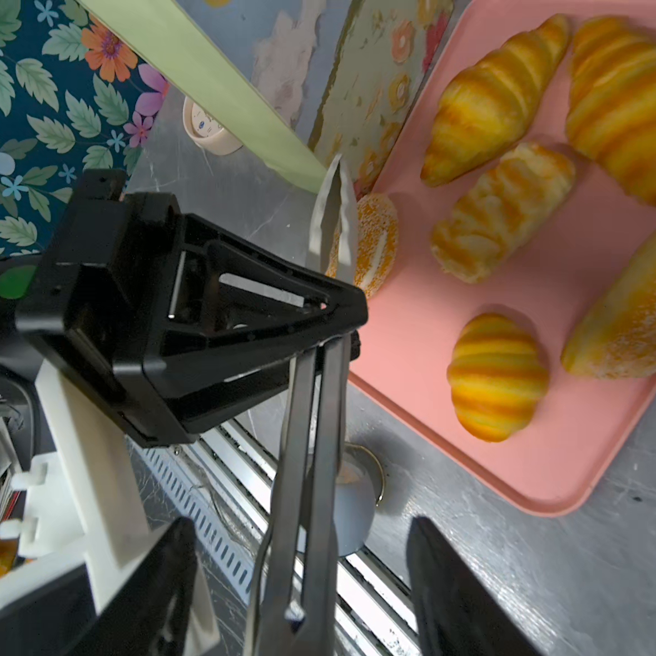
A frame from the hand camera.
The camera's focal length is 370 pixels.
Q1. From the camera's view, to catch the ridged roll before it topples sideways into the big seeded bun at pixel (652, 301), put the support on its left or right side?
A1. Right

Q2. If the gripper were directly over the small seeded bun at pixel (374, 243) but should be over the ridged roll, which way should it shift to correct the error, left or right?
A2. Right

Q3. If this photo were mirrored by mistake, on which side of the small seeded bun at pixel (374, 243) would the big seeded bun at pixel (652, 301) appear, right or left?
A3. Left

